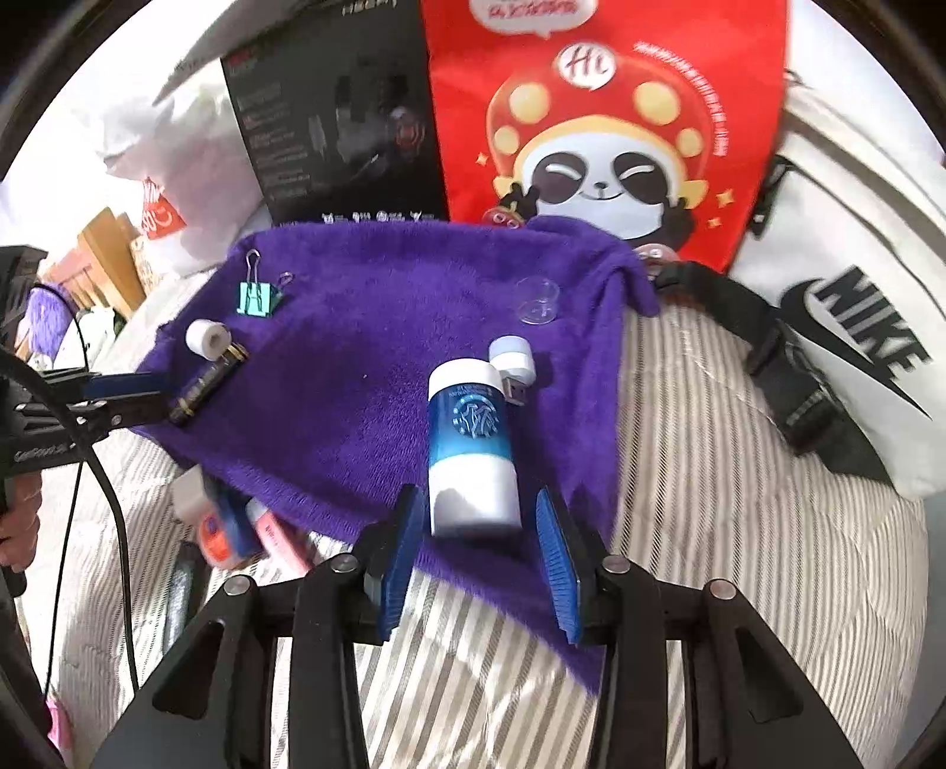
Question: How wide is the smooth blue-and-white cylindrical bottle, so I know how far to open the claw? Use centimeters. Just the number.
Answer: 3.3

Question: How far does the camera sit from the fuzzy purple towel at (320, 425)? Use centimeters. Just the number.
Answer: 19.2

